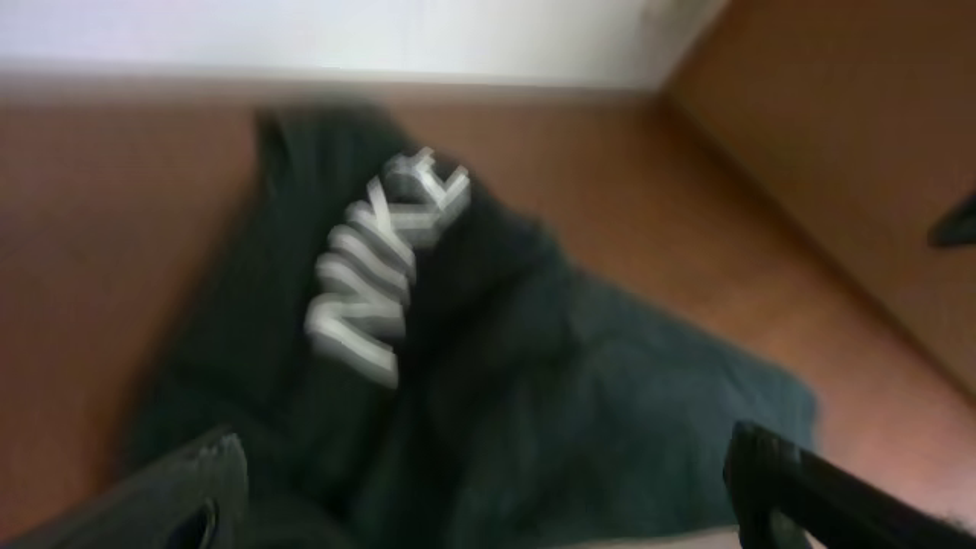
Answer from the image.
Give the straight-line distance between the dark cloth at 543,439 and the tool tip. (in cm) Answer: 29.2 cm
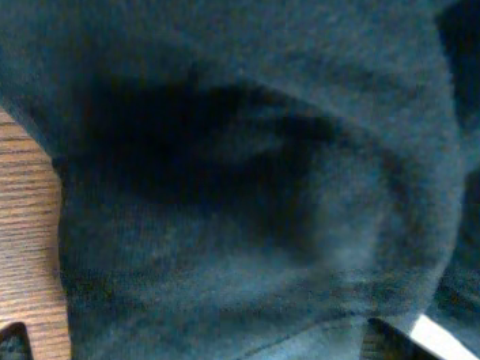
Give the straight-line distance between the dark cloth at 220,74 and the tool tip. (in cm) Answer: 5.7 cm
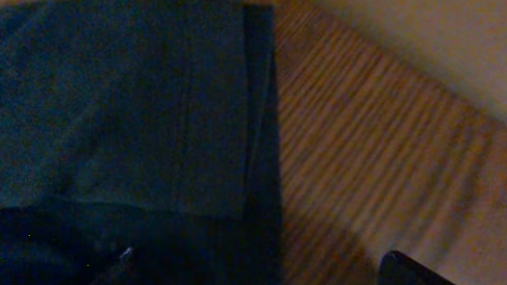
Give the straight-line distance between the dark cloth at 116,98 and the tool tip. (in cm) Answer: 7.7 cm
